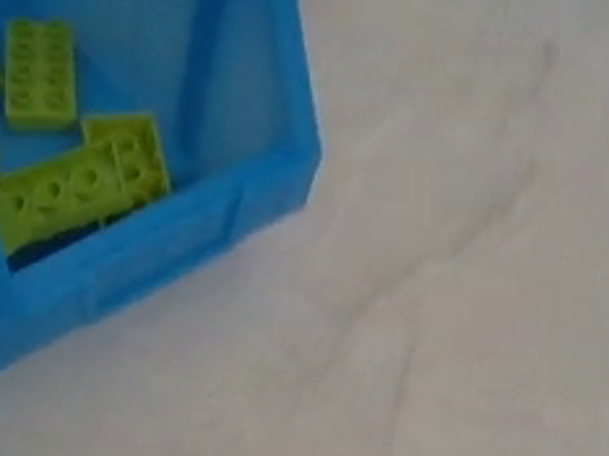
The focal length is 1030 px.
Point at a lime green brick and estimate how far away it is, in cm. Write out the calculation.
Location: (37, 45)
Endpoints: (6, 74), (74, 74)
Size in the image = 74 - 6 = 68 px
Actual size ≈ 3.0 cm
Depth = focal length · actual size / size in the image = 1030 · 3.0 / 68 = 45.4 cm
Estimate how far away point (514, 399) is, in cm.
42.6
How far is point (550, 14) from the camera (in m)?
0.574
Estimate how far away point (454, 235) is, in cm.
47.1
